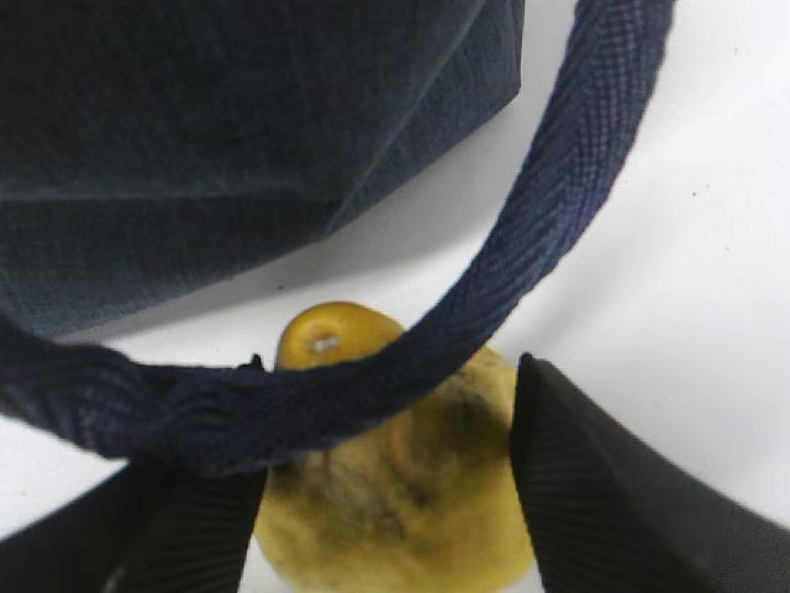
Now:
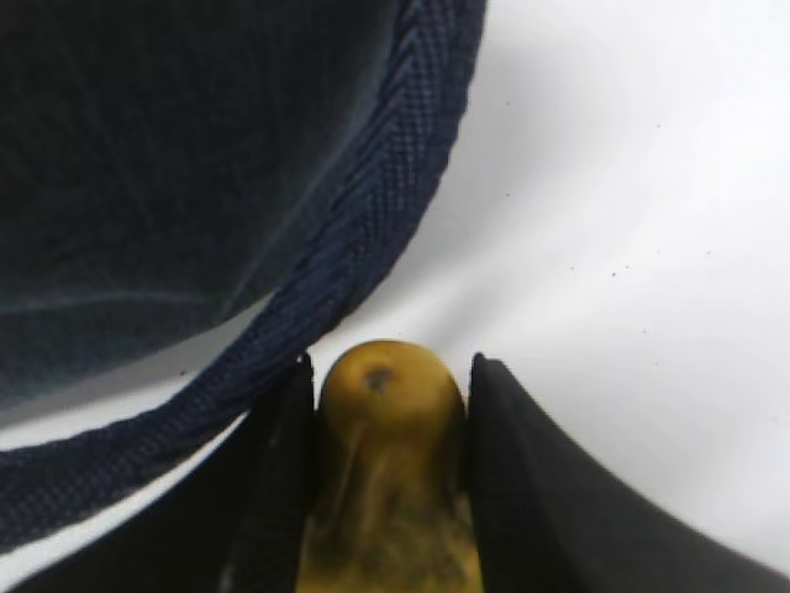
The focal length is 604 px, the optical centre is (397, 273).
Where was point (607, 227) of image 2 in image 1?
[688, 185]
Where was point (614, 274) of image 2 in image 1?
[696, 229]
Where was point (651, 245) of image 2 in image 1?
[732, 201]
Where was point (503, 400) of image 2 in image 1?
on the gripper
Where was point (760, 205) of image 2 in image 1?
out of view
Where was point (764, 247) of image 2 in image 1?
out of view
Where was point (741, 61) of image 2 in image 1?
out of view
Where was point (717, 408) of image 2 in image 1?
out of view
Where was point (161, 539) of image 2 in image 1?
on the gripper
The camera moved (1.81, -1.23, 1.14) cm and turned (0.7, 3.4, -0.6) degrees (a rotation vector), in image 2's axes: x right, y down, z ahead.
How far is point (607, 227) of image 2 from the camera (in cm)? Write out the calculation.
In image 1: (688, 185)
Lens distortion: small
With the camera's turn undone = (688, 185) rotated by (-0.7, -3.4, 0.6) degrees = (645, 198)
Shift in x = 645 − 607 = 38 px
Pixels from centre = 645 − 397 = 248 px
Depth = (focal length × move right − pixels from centre × move ahead) ÷ shift = (604 × 1.81 − 248 × 1.14) ÷ 38 = (1093.24 − 282.72) ÷ 38 = 810.52 ÷ 38 = 21.3 cm
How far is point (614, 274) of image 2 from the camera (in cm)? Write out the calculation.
In image 1: (696, 229)
Lens distortion: small
With the camera's turn undone = (696, 229) rotated by (-0.7, -3.4, 0.6) degrees = (653, 240)
Shift in x = 653 − 614 = 39 px
Pixels from centre = 653 − 397 = 256 px
Depth = (focal length × move right − pixels from centre × move ahead) ÷ shift = (604 × 1.81 − 256 × 1.14) ÷ 39 = (1093.24 − 291.84) ÷ 39 = 801.4 ÷ 39 = 20.5 cm
